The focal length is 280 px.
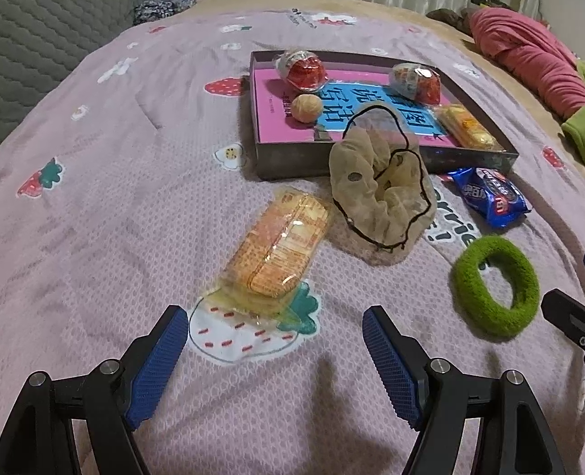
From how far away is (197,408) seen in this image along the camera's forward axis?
0.386ft

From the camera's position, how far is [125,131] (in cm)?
25.1

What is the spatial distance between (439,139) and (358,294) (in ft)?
0.749

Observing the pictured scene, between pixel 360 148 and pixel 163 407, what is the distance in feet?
0.650

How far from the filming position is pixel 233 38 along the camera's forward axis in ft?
1.398

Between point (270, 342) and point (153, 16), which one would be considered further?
point (153, 16)

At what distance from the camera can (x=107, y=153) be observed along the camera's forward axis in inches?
8.98

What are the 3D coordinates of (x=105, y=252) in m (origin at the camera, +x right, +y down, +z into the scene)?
(-0.132, 0.011, 0.166)

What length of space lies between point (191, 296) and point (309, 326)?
7.1 cm

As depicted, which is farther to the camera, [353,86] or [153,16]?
[153,16]

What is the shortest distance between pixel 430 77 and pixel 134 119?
37.3 cm

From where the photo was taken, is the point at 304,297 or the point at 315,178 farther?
the point at 315,178

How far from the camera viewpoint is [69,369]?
0.115 meters

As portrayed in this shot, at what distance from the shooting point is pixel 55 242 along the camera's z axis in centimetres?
16.6

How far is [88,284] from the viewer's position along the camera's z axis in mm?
151

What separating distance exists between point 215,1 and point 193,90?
1123mm

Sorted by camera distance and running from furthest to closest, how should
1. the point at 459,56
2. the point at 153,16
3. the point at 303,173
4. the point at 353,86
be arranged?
1. the point at 153,16
2. the point at 459,56
3. the point at 353,86
4. the point at 303,173

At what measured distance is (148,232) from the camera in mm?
179

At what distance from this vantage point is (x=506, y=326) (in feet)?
0.436

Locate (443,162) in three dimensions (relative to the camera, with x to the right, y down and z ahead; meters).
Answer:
(0.148, -0.072, 0.237)

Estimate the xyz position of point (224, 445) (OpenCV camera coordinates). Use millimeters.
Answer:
(-32, 103, 107)

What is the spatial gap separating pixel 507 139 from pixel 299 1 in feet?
3.599

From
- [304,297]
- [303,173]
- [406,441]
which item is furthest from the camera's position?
[303,173]
